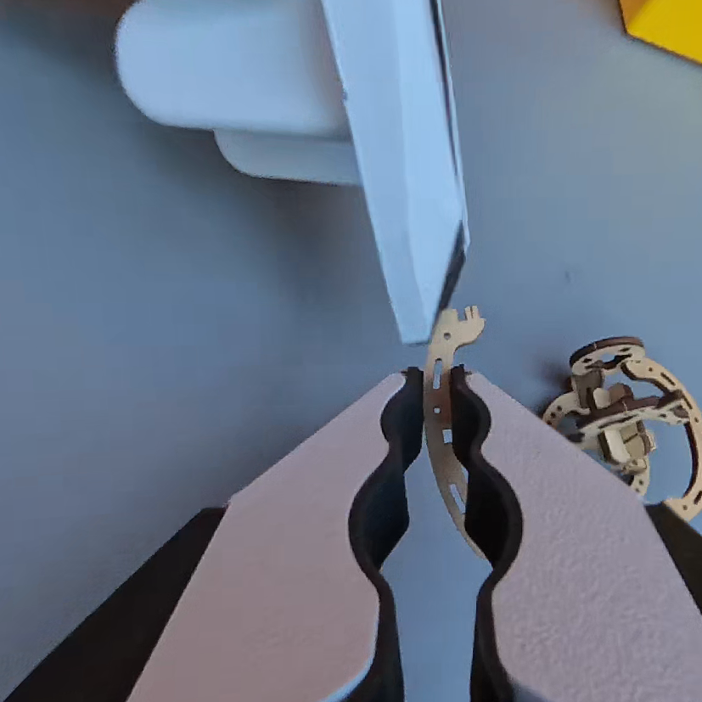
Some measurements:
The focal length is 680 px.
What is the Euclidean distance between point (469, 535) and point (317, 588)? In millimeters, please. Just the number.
35
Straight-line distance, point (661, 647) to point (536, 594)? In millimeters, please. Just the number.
15
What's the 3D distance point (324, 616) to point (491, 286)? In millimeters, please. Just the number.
160
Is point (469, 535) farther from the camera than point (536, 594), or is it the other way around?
point (469, 535)
